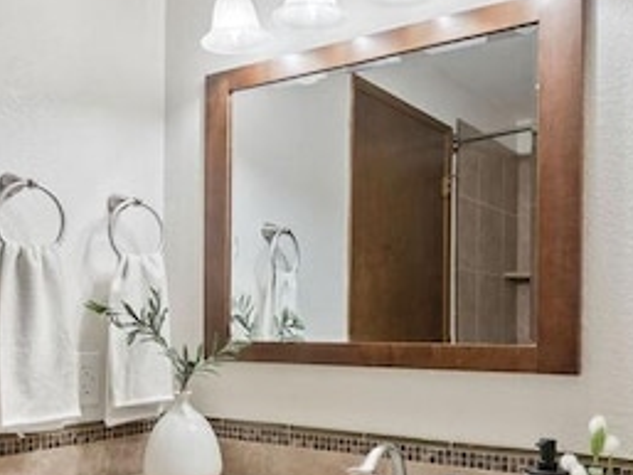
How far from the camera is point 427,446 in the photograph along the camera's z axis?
5.02 ft

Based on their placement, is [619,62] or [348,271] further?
[348,271]

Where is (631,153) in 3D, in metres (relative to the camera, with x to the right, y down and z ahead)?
(0.54, -0.14, 1.37)

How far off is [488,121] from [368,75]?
0.31 m

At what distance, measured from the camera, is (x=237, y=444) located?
1.82 metres

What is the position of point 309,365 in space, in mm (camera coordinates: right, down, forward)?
(-17, 293, 1739)

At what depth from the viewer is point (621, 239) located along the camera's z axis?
136 cm

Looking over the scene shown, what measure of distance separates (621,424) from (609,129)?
52 cm

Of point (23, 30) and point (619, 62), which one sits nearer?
point (619, 62)

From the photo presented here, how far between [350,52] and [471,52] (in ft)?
0.93

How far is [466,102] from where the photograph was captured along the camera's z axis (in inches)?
61.7

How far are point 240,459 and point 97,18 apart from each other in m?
1.08

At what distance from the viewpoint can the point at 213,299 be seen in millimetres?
1892

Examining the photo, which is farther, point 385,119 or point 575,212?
point 385,119

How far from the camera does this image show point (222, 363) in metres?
1.87

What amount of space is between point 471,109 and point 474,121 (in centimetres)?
3

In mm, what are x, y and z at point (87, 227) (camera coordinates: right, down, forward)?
(-526, -18, 1792)

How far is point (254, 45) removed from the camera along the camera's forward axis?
6.04 ft

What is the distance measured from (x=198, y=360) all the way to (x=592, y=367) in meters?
0.88

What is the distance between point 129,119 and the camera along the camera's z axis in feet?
6.34

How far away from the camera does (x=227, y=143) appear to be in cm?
191
